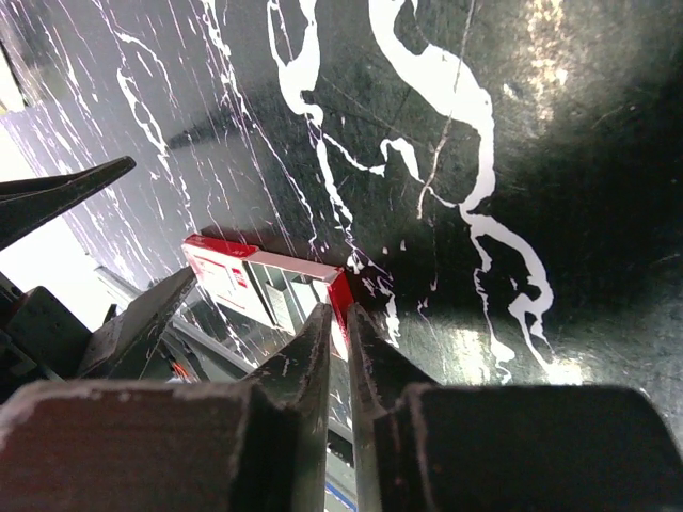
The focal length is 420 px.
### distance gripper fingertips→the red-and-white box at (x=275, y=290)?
Around 4 centimeters.

